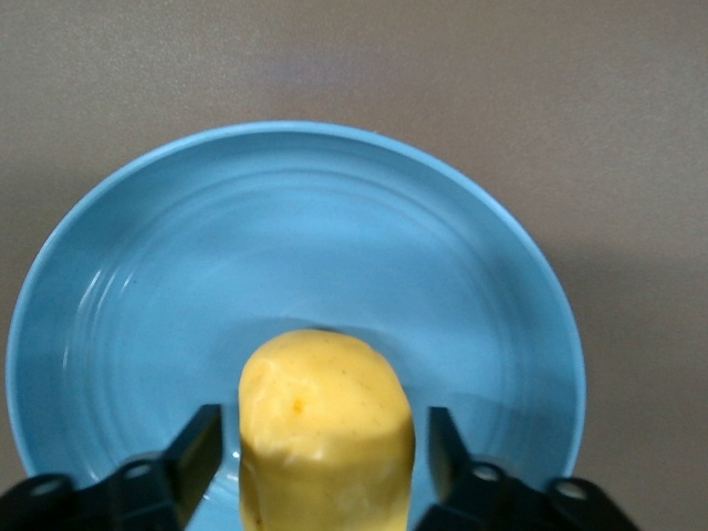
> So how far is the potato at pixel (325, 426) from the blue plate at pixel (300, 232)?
roughly 7 centimetres
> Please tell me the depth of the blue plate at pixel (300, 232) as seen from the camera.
Its depth is about 15 centimetres.
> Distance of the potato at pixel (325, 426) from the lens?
Estimated at 13 centimetres.
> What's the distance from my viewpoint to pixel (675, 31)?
Approximately 14 centimetres.
